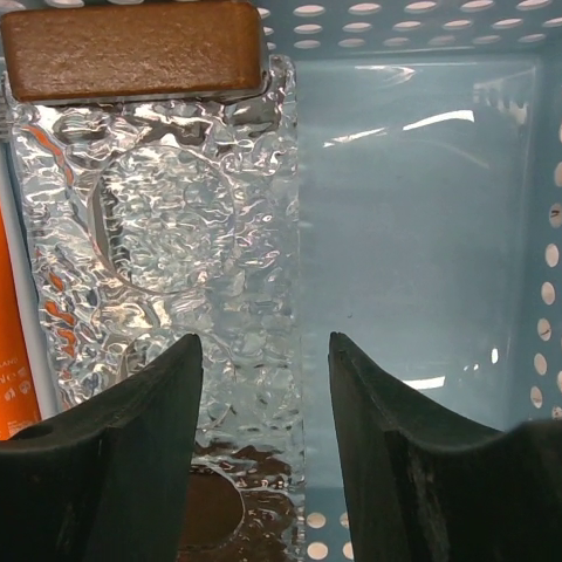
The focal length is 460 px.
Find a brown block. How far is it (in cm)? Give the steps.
Position in the image: (107, 53)
Opposite edges: (6, 56), (262, 47)
Span in pixels = sqrt((262 - 6)**2 + (56 - 47)**2) = 256 px
Physical span ~ 5.8 cm
Distance = focal length * physical span / span in pixels = 460 * 5.8 / 256 = 10.4 cm
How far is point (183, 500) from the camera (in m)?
0.117
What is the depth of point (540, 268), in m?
0.179
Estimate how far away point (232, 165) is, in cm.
11.9
